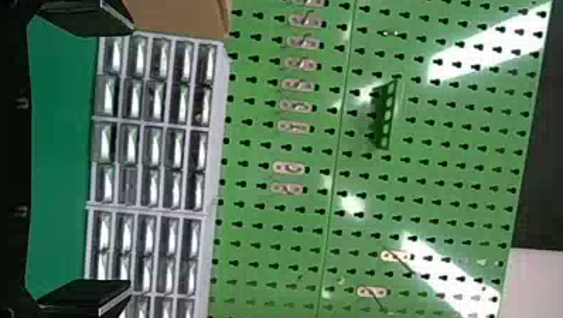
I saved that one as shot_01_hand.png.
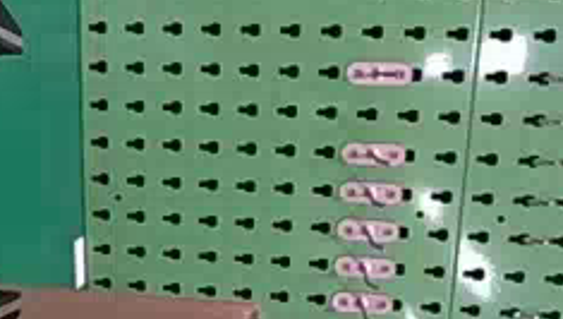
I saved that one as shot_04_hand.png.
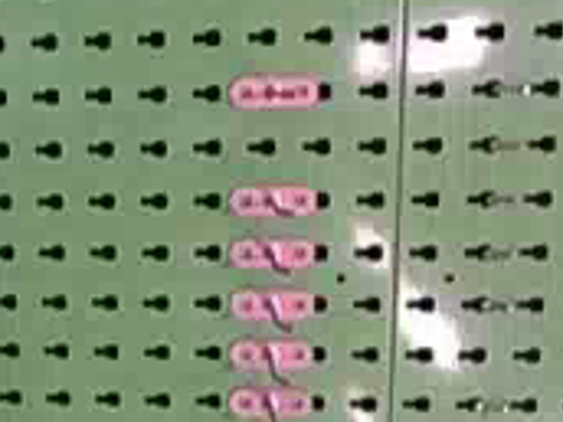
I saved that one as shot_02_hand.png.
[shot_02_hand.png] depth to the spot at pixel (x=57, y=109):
55.9 centimeters
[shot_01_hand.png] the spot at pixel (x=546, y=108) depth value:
124.5 centimeters
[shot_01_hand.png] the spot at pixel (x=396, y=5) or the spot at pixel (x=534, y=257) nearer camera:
the spot at pixel (x=396, y=5)
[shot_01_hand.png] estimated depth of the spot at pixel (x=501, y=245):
71.2 centimeters
